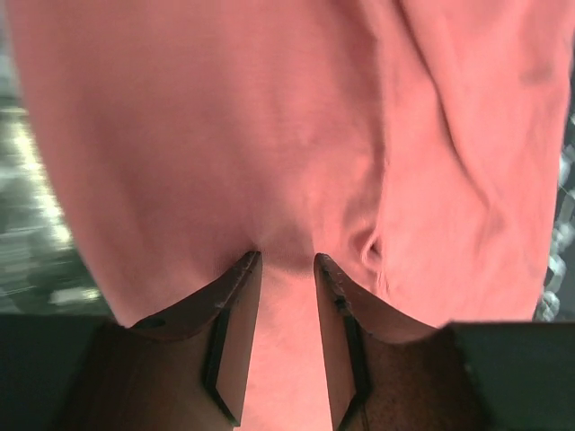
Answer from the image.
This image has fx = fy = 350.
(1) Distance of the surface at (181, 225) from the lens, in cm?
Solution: In camera coordinates, the surface at (181, 225) has a depth of 13.0 centimetres.
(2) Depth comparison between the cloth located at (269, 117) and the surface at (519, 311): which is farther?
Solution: Out of the cloth located at (269, 117) and the surface at (519, 311), the one further from the camera is the surface at (519, 311).
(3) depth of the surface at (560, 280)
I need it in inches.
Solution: The surface at (560, 280) has a depth from the camera of 10.8 inches.
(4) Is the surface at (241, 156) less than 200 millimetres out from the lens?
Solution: Yes.
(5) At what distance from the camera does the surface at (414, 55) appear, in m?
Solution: The surface at (414, 55) lies at roughly 0.148 metres from the camera.
